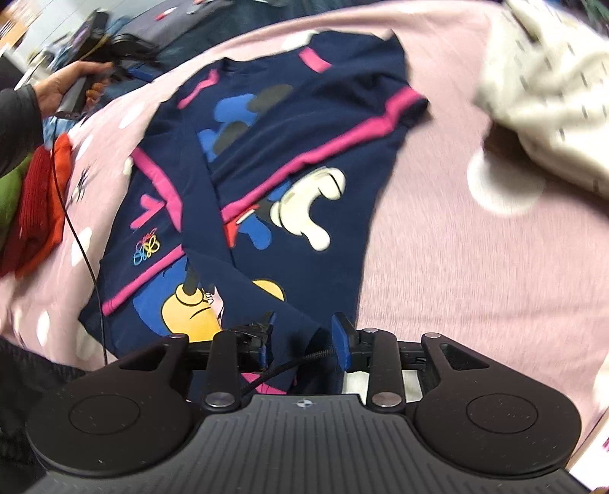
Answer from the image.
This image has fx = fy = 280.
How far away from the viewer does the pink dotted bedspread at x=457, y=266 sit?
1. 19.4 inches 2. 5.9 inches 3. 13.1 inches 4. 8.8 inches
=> 4
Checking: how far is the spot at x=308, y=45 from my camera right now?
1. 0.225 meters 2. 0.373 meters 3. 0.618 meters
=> 2
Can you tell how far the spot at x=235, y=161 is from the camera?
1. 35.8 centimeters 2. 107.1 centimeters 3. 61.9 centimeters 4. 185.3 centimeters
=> 1
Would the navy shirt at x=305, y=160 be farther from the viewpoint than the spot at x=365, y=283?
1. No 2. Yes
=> 2
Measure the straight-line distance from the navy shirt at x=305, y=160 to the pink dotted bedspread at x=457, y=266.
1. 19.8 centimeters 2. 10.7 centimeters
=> 1
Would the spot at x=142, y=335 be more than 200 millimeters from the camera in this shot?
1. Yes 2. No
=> 1
